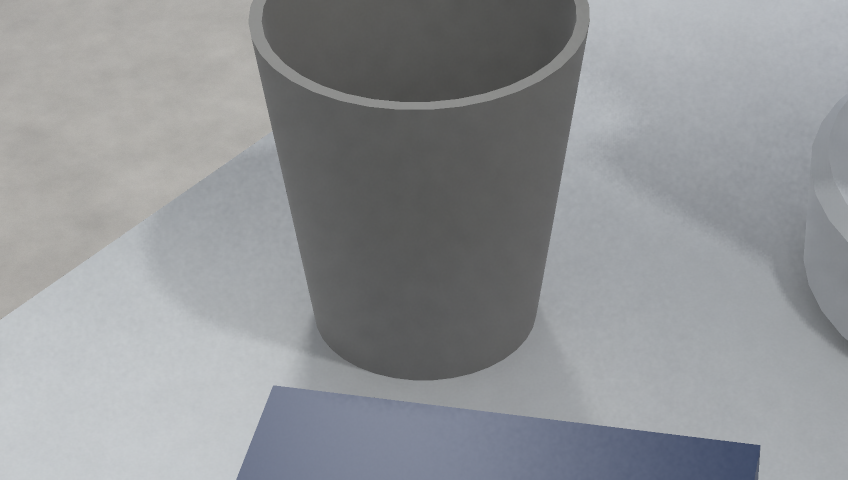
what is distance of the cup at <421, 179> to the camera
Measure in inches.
The range from the camera to the cup at <421, 179> is 25 inches.

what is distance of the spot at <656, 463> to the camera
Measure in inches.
The range from the camera to the spot at <656, 463> is 23 inches.

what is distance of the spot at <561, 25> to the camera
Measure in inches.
The range from the camera to the spot at <561, 25> is 26 inches.

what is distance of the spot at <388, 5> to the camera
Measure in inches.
The range from the camera to the spot at <388, 5> is 27 inches.

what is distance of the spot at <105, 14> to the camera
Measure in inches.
The range from the camera to the spot at <105, 14> is 90 inches.

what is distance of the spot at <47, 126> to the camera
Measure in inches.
The range from the camera to the spot at <47, 126> is 85 inches.

